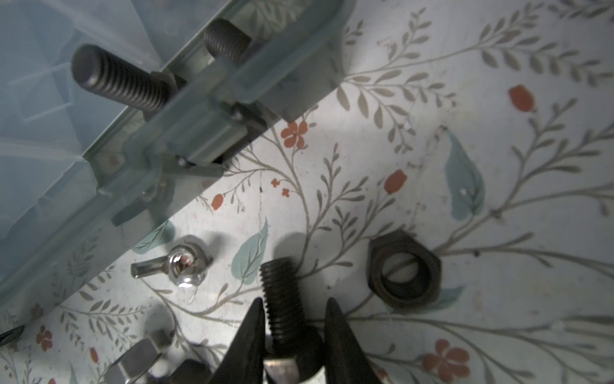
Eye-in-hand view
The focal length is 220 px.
[request] Does the black screw at x=278, y=279 fall at a range of less than 6 centimeters from the camera?
[reply] No
[request] How far is the black screw at x=278, y=279 from pixel x=356, y=173?
[reply] 5.3 centimeters
[request] For this image, determine the depth of pixel x=328, y=216.
[reply] 9.7 centimeters
[request] Compute the depth of pixel x=321, y=316 in camera coordinates.
[reply] 9.8 centimeters
[request] Compute the depth of pixel x=169, y=57 in camera coordinates.
[reply] 11.0 centimeters
